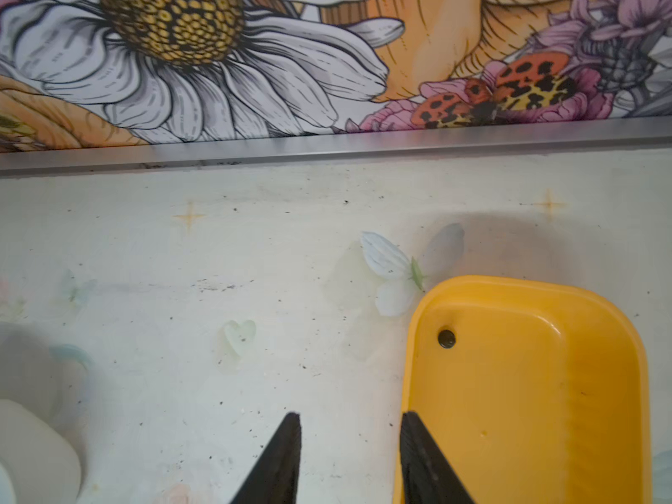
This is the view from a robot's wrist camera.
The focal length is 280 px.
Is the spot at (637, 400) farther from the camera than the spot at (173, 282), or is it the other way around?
spot at (173, 282)
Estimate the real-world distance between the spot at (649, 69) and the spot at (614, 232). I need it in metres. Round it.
0.13
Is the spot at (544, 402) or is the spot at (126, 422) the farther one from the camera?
spot at (126, 422)
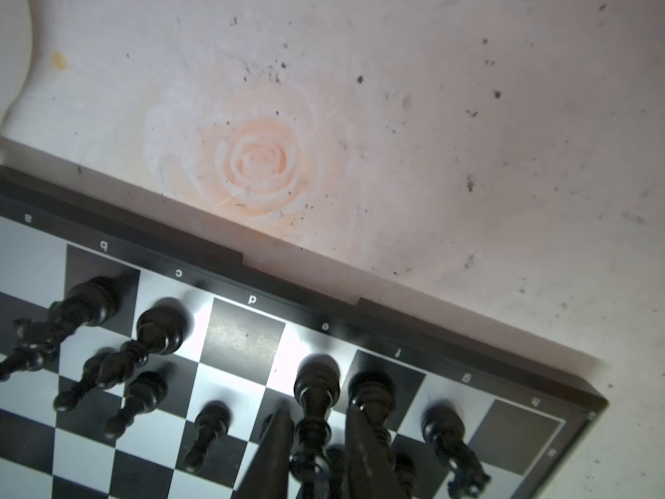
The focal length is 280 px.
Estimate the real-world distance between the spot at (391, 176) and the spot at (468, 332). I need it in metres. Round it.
0.08
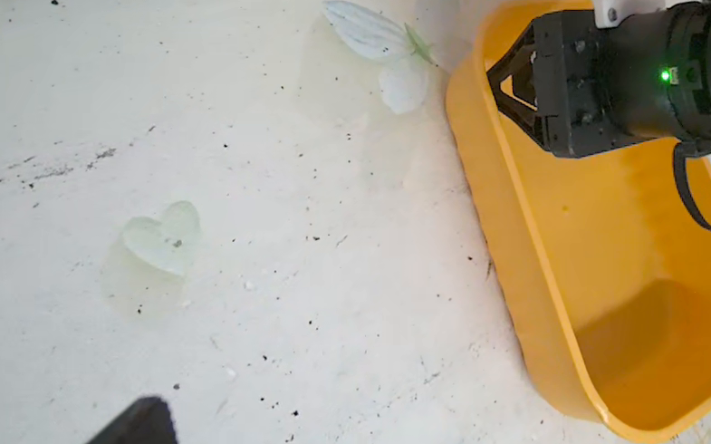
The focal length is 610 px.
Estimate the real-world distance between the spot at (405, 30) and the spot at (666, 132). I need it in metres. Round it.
0.20
